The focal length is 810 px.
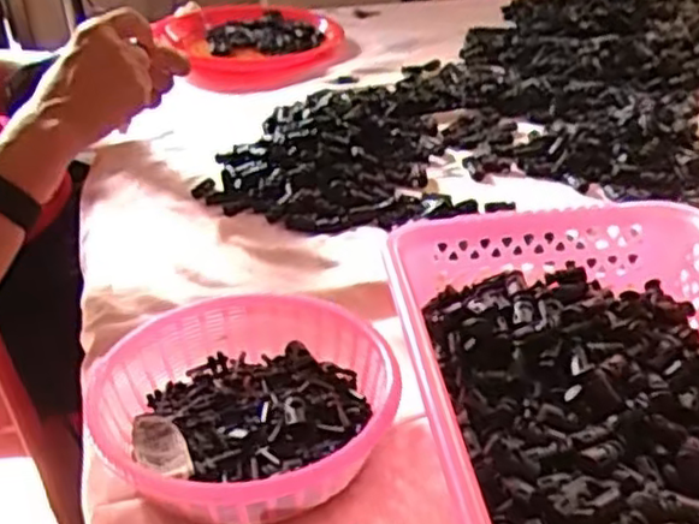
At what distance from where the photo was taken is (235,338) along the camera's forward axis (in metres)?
0.527

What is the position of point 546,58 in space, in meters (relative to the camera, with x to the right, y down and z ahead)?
(0.240, -0.248, 1.004)

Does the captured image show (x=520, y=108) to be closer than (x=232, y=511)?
No

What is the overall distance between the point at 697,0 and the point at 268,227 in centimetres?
81.5

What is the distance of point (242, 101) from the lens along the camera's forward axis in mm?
989

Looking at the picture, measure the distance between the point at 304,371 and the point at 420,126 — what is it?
1.405 ft

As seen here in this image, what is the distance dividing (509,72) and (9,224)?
24.47 inches

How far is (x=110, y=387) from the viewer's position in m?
0.463

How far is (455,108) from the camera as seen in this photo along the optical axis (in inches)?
35.38

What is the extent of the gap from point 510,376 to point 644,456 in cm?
8.2

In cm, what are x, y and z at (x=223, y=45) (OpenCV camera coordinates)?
(-16.8, -28.8, 109.1)

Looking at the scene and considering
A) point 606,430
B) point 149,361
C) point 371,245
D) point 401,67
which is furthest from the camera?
point 401,67

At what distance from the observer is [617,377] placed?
455 mm

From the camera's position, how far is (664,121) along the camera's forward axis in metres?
0.781

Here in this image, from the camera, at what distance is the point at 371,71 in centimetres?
102.3

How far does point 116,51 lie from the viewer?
66.0 centimetres

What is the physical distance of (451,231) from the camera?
54.4 cm

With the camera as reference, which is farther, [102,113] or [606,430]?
[102,113]

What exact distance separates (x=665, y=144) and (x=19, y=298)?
0.623 metres

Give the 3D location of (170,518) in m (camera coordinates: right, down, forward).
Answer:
(-0.095, 0.136, 0.427)

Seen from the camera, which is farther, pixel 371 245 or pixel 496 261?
pixel 371 245

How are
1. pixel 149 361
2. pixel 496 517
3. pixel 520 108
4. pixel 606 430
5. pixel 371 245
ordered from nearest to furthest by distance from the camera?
pixel 496 517
pixel 606 430
pixel 149 361
pixel 371 245
pixel 520 108

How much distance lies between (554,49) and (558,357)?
639 mm
